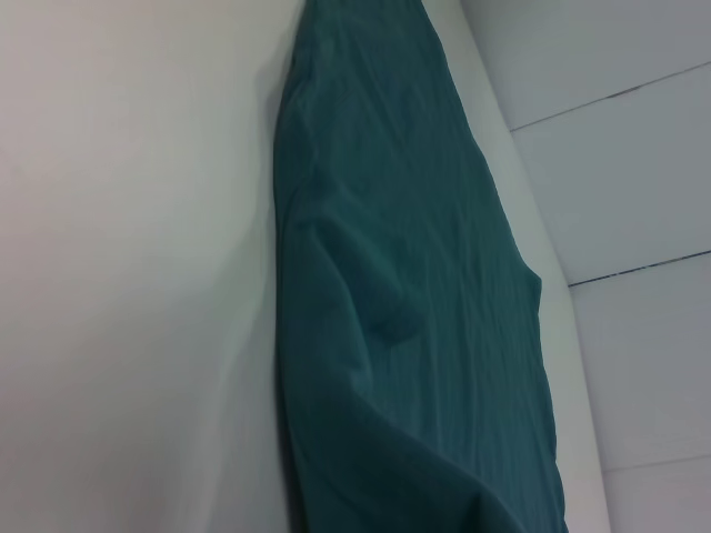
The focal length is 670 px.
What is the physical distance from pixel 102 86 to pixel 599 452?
3.384 ft

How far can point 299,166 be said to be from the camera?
291mm

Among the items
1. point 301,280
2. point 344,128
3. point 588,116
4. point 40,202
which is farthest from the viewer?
point 588,116

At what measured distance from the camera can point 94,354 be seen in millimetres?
167

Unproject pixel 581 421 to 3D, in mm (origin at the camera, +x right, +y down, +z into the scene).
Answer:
(332, 215, 970)

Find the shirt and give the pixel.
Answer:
[411,334]

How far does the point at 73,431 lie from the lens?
15.5 centimetres

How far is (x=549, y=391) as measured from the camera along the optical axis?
2.389 ft

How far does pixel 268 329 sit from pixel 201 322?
39 mm

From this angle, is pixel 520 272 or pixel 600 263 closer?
pixel 520 272

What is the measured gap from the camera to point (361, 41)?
43.8 cm

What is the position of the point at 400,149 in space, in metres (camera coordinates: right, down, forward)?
(0.036, -0.084, 0.466)

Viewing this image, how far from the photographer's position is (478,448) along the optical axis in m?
0.447

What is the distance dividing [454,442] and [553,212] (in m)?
0.839

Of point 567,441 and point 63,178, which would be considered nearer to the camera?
point 63,178

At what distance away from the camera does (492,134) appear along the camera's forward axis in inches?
35.25

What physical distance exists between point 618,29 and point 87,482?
968 mm

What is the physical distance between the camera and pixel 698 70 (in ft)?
3.150
